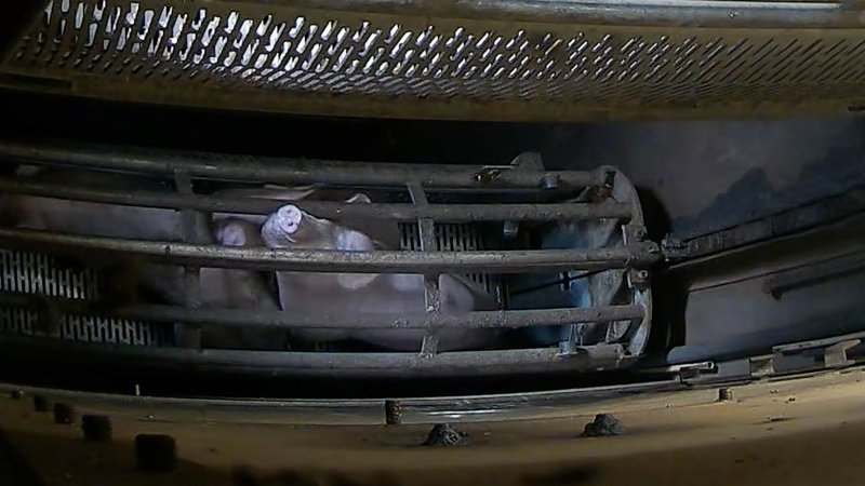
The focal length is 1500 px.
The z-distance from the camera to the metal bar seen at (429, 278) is 487 centimeters.
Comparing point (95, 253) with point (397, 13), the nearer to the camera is point (397, 13).
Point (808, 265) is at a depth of 512 centimeters.
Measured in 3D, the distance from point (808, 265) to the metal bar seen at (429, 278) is 132 centimeters.
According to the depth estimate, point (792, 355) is 521 centimeters from the camera.
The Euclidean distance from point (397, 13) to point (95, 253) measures 149 centimeters.
